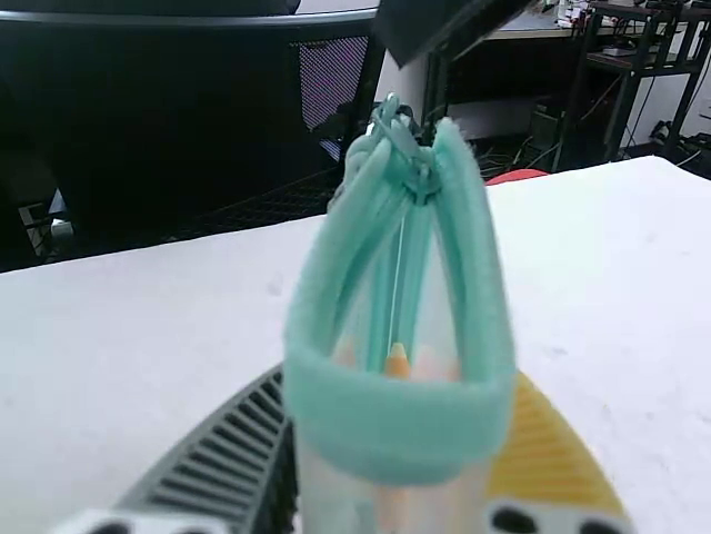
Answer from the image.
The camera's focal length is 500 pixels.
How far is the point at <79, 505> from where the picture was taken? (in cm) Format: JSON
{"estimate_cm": 27.0}
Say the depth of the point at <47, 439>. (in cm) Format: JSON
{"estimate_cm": 30.8}
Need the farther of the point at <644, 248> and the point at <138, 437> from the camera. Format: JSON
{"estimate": "point at <644, 248>"}
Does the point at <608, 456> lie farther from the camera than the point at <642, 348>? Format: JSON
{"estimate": false}
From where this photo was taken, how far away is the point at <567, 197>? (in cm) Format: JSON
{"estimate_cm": 56.1}
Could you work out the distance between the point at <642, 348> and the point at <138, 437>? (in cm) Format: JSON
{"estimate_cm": 34.2}
